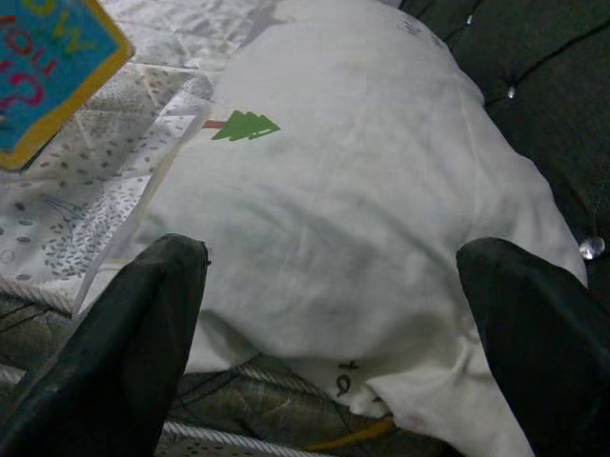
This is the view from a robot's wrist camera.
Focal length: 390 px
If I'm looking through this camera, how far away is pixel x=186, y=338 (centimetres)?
I'd say 9 centimeters.

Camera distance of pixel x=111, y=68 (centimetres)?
About 37 centimeters.

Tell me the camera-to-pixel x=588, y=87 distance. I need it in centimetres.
About 35 centimeters from the camera.

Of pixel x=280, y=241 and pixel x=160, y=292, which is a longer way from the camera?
Pixel x=280, y=241.

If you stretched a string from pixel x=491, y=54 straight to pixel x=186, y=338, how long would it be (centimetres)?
Looks like 60 centimeters.

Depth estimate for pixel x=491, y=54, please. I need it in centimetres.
The camera is 54 centimeters from pixel x=491, y=54.

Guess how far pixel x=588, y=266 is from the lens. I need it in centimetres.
I'd say 28 centimeters.

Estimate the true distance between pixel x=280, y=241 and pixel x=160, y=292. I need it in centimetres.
Roughly 18 centimeters.

